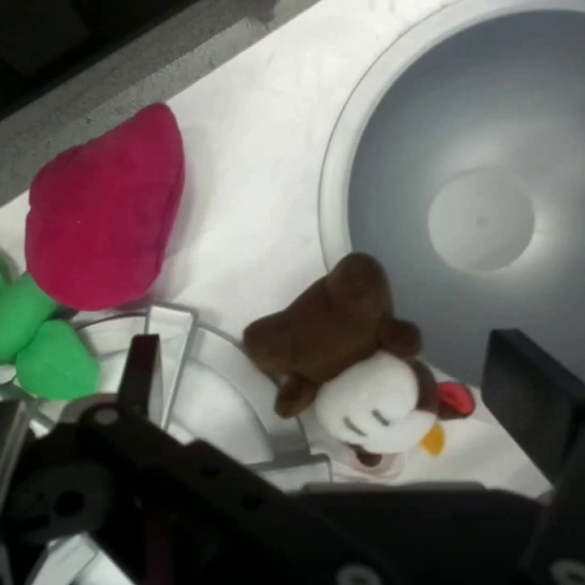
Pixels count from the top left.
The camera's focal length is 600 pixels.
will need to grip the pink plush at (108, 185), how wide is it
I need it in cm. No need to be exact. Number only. 5
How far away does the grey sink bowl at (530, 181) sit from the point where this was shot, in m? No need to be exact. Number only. 0.24
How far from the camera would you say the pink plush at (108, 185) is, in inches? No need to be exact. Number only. 8
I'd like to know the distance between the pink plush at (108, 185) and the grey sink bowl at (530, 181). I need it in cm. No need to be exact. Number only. 17
